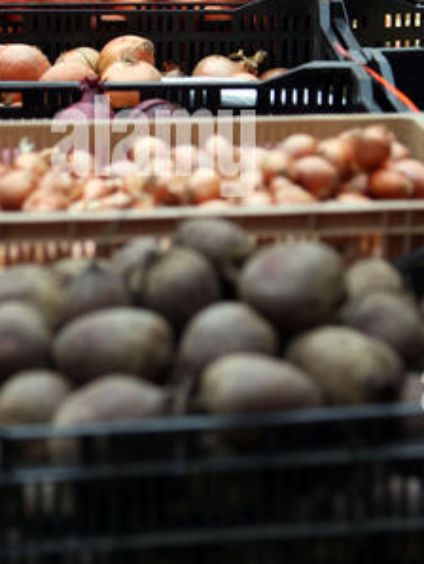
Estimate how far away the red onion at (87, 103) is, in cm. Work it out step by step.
Endpoints: (55, 115), (112, 114)
Actual size ≈ 11.4 cm
Apparent size = sqrt((112 - 55)^2 + (115 - 114)^2) = 57 px
Focal length ≈ 1300 px
Depth = focal length * actual size / apparent size = 1300 * 11.4 / 57 = 260.0 cm
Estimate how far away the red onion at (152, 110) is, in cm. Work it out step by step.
Endpoints: (116, 115), (186, 110)
Actual size ≈ 14.0 cm
Apparent size = sqrt((186 - 116)^2 + (115 - 110)^2) = 70 px
Depth = focal length * actual size / apparent size = 1300 * 14.0 / 70 = 260.0 cm
